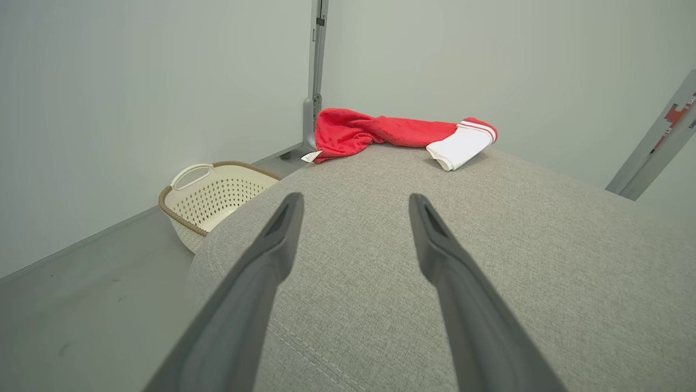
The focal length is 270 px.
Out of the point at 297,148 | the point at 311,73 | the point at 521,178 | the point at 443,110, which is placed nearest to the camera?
the point at 521,178

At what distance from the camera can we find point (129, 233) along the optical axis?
66.9 centimetres

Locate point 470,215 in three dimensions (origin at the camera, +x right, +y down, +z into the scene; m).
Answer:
(0.145, 0.034, 0.314)

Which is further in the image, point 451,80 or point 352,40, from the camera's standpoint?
point 352,40

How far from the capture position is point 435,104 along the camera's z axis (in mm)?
836

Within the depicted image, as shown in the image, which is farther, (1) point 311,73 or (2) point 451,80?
(1) point 311,73

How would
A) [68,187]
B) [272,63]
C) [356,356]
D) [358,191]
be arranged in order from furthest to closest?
[272,63] → [68,187] → [358,191] → [356,356]

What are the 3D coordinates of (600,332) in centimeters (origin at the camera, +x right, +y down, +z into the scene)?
(21.1, 12.4, 21.1)

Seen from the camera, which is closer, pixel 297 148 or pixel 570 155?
pixel 570 155

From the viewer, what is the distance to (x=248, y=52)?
2.245ft

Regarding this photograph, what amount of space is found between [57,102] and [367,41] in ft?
2.595

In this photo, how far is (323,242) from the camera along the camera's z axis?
0.877ft

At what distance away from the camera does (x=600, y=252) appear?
0.285 meters

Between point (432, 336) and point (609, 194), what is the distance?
0.429 m

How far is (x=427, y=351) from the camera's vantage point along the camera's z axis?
0.200m

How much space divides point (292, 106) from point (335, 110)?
0.501 m

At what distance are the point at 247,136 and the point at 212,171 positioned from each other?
0.153 metres

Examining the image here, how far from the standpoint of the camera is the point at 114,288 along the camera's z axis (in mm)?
550

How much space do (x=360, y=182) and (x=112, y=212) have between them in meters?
0.574

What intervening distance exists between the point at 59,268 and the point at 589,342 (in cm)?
91.7

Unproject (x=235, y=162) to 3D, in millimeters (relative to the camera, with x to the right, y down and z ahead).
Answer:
(-307, -65, 723)

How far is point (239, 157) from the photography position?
0.803 meters

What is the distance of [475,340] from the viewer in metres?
0.057
